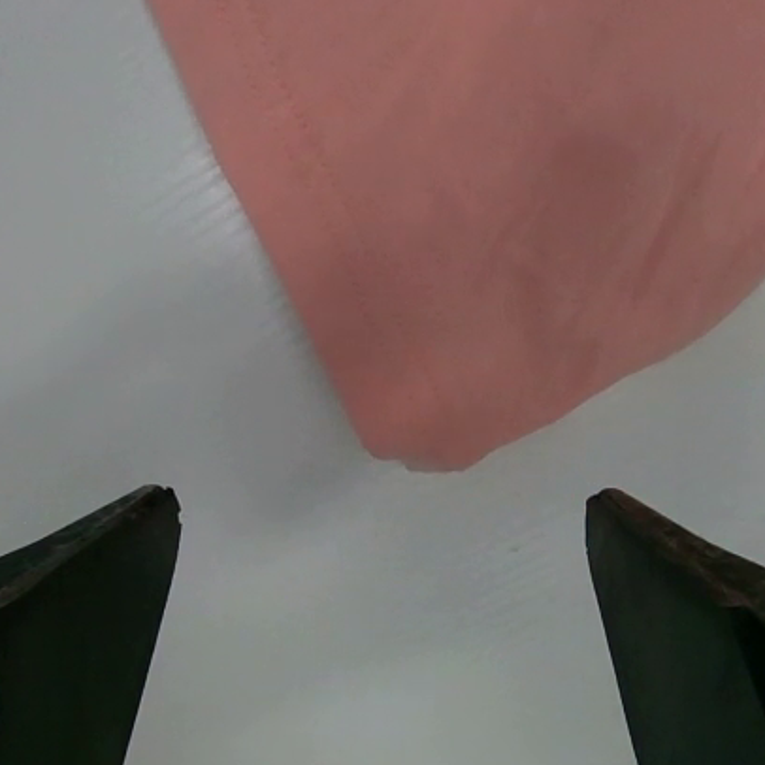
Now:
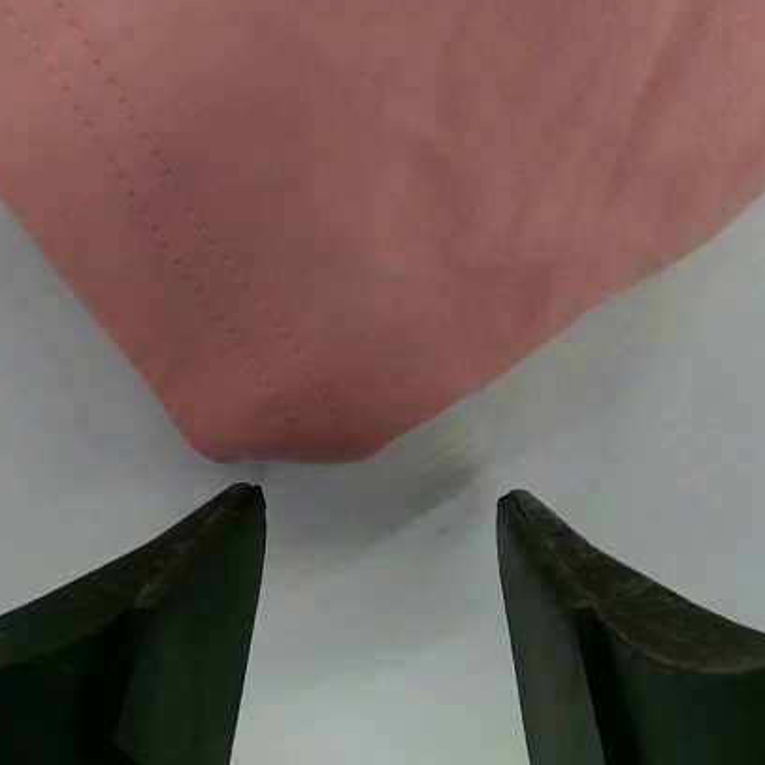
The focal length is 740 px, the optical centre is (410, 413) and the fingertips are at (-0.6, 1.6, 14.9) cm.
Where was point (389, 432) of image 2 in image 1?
[485, 450]
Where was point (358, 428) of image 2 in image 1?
[466, 446]
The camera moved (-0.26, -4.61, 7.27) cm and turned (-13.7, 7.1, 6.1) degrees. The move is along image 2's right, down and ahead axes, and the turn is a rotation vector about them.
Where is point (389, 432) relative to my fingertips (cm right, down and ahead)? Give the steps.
In image 1: (485, 450)
Lens distortion: small
Corrected for the turn = (485, 450) rotated by (13.7, -7.1, -6.1) degrees = (387, 268)
Parallax in y = 268 − 432 = -164 px
Pixels from centre = 268 − 413 = -145 px
Depth = (focal length × move down − pixels from centre × move ahead) / parallax = (740 × (-4.61) − (-145) × 7.27) / (-164) = (-3411.4 − (-1054.15)) / (-164) = -2357.25 / (-164) = 14.4 cm
Right of the camera = (x − centre x) × depth / focal length = (389 − 410) × 14.4 / 740 = -0.4 cm
Down from the camera = (y − centre y) × depth / focal length = (432 − 413) × 14.4 / 740 = 0.4 cm
Offset = (right, down, depth) − fingertips = (-0.4, 0.4, 14.4) − (-0.6, 1.6, 14.9) = (0.2, -1.2, -0.5) cm
Would closing now pinch that exact spot? maybe
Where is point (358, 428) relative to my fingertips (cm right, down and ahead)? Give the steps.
In image 1: (466, 446)
Lens distortion: small
Corrected for the turn = (466, 446) rotated by (13.7, -7.1, -6.1) degrees = (368, 266)
Parallax in y = 266 − 428 = -162 px
Pixels from centre = 266 − 413 = -147 px
Depth = (focal length × move down − pixels from centre × move ahead) / parallax = (740 × (-4.61) − (-147) × 7.27) / (-162) = (-3411.4 − (-1068.69)) / (-162) = -2342.71 / (-162) = 14.5 cm
Right of the camera = (x − centre x) × depth / focal length = (358 − 410) × 14.5 / 740 = -1.0 cm
Down from the camera = (y − centre y) × depth / focal length = (428 − 413) × 14.5 / 740 = 0.3 cm
Offset = (right, down, depth) − fingertips = (-1.0, 0.3, 14.5) − (-0.6, 1.6, 14.9) = (-0.4, -1.3, -0.4) cm
Would closing now pinch that exact spot? maybe
